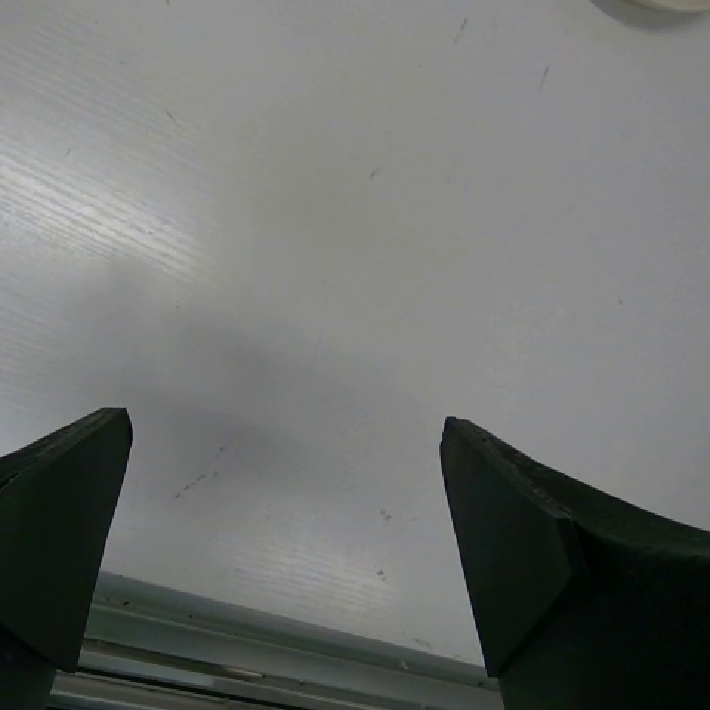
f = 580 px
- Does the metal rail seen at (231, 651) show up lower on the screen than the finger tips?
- Yes.
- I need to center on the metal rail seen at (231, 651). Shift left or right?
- Looks like left.
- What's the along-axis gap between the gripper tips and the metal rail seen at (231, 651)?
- I'd say 0.7 cm.
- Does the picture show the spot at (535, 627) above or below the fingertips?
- In the picture, the spot at (535, 627) is below the fingertips.
